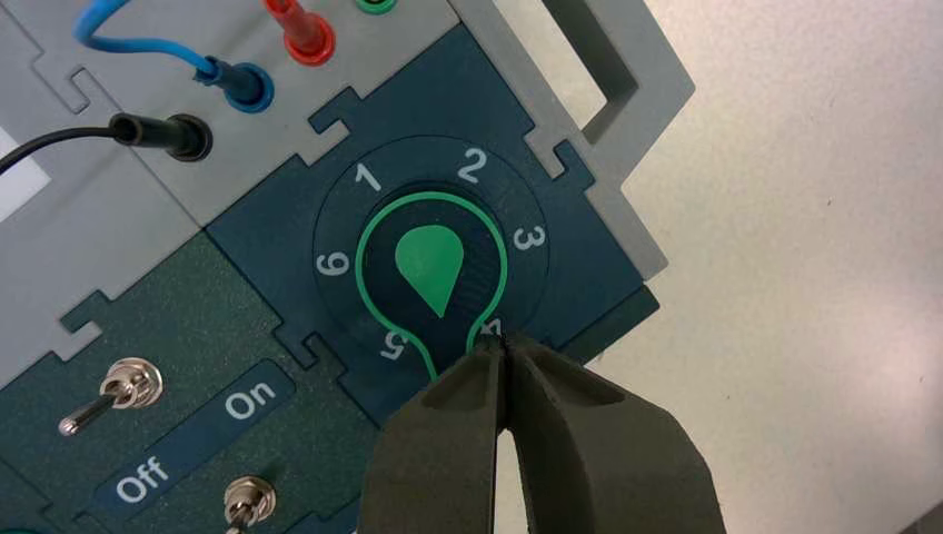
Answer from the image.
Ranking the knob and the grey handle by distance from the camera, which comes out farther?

The grey handle.

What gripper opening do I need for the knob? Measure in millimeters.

Roughly 42 mm.

